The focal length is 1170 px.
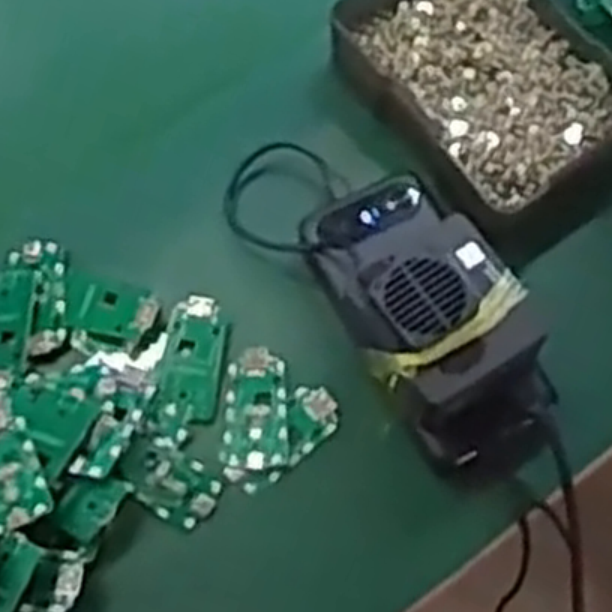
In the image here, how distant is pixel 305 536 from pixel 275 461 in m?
0.041

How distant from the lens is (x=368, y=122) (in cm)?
69.0

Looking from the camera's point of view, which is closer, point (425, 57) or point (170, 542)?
point (170, 542)

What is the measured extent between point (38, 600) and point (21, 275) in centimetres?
17.3

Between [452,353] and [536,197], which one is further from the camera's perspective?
[536,197]

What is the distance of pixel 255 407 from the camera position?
608 millimetres

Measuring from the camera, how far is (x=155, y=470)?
595 mm

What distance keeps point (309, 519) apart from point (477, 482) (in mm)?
86

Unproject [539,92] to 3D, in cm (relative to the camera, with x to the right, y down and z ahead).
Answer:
(13.2, -12.1, 65.3)

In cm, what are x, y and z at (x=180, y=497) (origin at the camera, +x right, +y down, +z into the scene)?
(-6.2, 9.6, 59.3)

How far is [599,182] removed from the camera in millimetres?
636

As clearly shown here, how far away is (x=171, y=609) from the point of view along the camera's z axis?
1.909ft

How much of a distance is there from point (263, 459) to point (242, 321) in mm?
77

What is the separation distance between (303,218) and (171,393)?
0.117 meters

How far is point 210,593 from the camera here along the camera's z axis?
0.583 metres

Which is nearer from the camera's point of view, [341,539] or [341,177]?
[341,539]

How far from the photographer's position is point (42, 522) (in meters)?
0.569

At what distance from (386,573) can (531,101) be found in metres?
0.272

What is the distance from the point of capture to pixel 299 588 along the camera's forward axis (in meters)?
0.579

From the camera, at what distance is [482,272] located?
1.838ft

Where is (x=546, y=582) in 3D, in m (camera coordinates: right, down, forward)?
(0.276, 0.318, 1.318)
